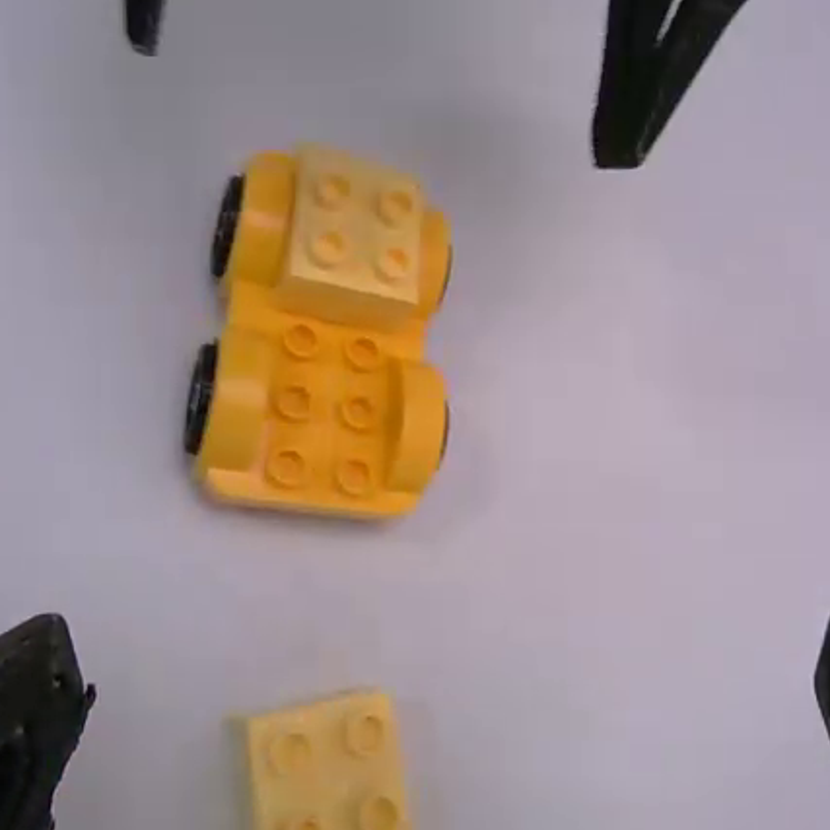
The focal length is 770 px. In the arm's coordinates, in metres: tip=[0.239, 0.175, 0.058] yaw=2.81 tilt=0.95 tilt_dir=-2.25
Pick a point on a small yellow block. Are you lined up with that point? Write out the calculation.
Small yellow block: at (323, 757)
Where the gripper would land if lowered straight down: (268, 680)
Error right in the image ≈ 0.008 m
Error up in the image ≈ -0.015 m
Image right, in the arm's axes = (cos(yaw), sin(yaw)) = (cos(2.81), sin(2.81)) = (-0.946, 0.326)
Image up, in the arm's axes = (-sin(yaw), cos(yaw)) = (-0.326, -0.946)
Move = error right * image right + error up * image up = 0.008 * (-0.946, 0.326) + (-0.015) * (-0.326, -0.946) = (-0.003, 0.017) m
New position = tip + move = (0.239, 0.175) + (-0.003, 0.017) = (0.236, 0.192) m
Distance to move = sqrt((-0.003)^2 + 0.017^2) = 0.017 m
Lined up (within 0.02 m)? 0.017 < 0.02, so yes
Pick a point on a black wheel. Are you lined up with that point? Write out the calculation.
Black wheel: at (207, 358)
Where the gripper would land if lowered straight down: (268, 680)
Error right in the image ≈ -0.026 m
Error up in the image ≈ 0.067 m
Image right, in the arm's axes = (cos(yaw), sin(yaw)) = (cos(2.81), sin(2.81)) = (-0.946, 0.326)
Image up, in the arm's axes = (-sin(yaw), cos(yaw)) = (-0.326, -0.946)
Move = error right * image right + error up * image up = -0.026 * (-0.946, 0.326) + 0.067 * (-0.326, -0.946) = (0.003, -0.072) m
New position = tip + move = (0.239, 0.175) + (0.003, -0.072) = (0.242, 0.103) m
Distance to move = sqrt(0.003^2 + (-0.072)^2) = 0.072 m
Lined up (within 0.02 m)? 0.072 >= 0.02, so no
